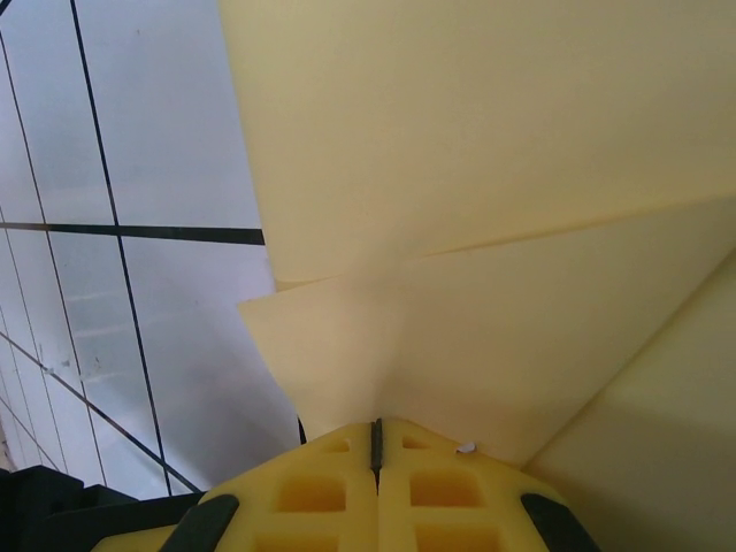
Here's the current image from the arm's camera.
In camera coordinates, point (242,123) has a depth of 10.5 cm.
Ranking point (286,144) and point (541,455) by depth, the farther comes out as point (286,144).
Between point (301,25) and point (29,73), the one more in the foreground is point (301,25).
By my estimate, point (98,280) is 19.8 cm from the camera.
In camera coordinates, point (384,181) has a depth of 8.1 cm.
